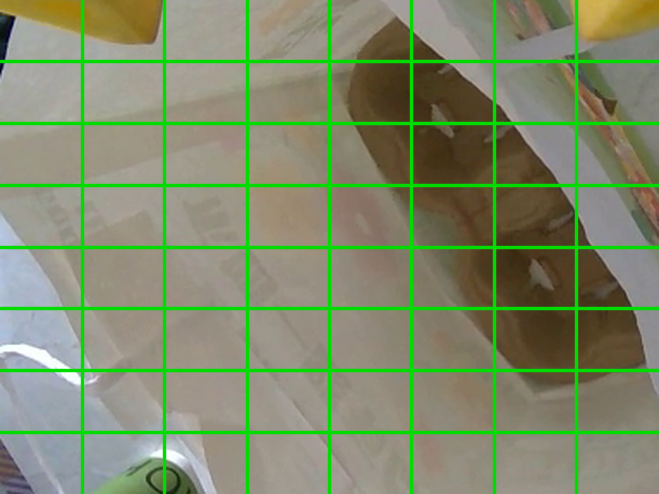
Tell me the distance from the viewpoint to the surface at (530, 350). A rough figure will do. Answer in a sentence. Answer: That's 36 centimeters.
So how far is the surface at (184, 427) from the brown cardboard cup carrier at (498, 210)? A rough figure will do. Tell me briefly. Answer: Approximately 21 centimeters.
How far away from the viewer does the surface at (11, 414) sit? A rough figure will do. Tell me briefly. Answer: Somewhere near 65 centimeters.
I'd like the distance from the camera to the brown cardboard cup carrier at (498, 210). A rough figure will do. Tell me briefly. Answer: Somewhere near 34 centimeters.
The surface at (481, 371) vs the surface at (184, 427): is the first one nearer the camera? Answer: no
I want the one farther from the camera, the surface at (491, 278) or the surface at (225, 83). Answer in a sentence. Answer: It's the surface at (491, 278).
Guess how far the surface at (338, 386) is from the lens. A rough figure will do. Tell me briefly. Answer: Depth: 25 centimeters.
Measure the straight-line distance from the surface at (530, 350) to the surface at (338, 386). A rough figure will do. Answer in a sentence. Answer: I'd say 15 centimeters.
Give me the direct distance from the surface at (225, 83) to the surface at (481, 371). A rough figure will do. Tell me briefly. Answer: Close to 19 centimeters.
